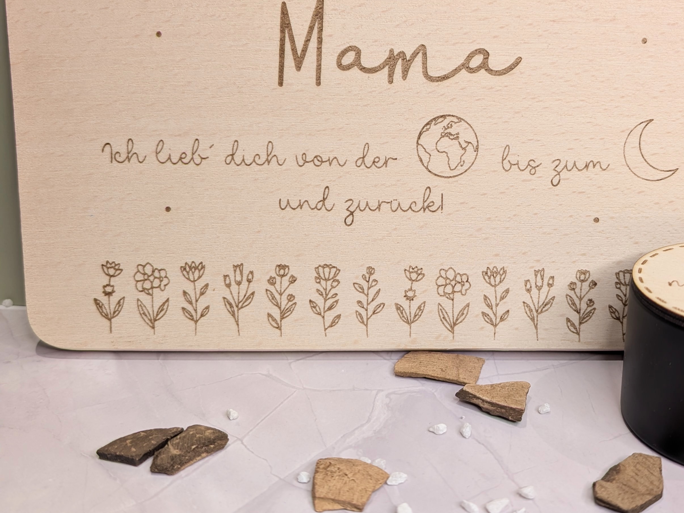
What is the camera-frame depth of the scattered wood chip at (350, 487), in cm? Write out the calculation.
Edge pixels: (312, 477), (388, 477)
Real size parallel to the image plane ≈ 2.0 cm
Size in the image = 388 − 312 = 76 px
Focal length ≈ 800 px
Depth = focal length × real size ÷ size in the image = 800 × 2.0 ÷ 76 = 21.1 cm
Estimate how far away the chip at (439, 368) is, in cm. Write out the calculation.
Edge pixels: (398, 360), (480, 372)
Real size parallel to the image plane ≈ 2.8 cm
Size in the image = √((480 − 398)² + (372 − 360)²) = 83 px
Depth = focal length × real size ÷ size in the image = 800 × 2.8 ÷ 83 = 27.0 cm
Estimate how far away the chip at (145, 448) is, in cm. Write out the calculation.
Edge pixels: (99, 457), (183, 428)
Real size parallel to the image plane ≈ 2.5 cm
Size in the image = √((183 − 99)² + (457 − 428)²) = 89 px
Depth = focal length × real size ÷ size in the image = 800 × 2.5 ÷ 89 = 22.5 cm
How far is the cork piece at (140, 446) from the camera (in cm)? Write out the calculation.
Edge pixels: (99, 457), (183, 428)
Real size parallel to the image plane ≈ 2.5 cm
Size in the image = √((183 − 99)² + (457 − 428)²) = 89 px
Depth = focal length × real size ÷ size in the image = 800 × 2.5 ÷ 89 = 22.5 cm
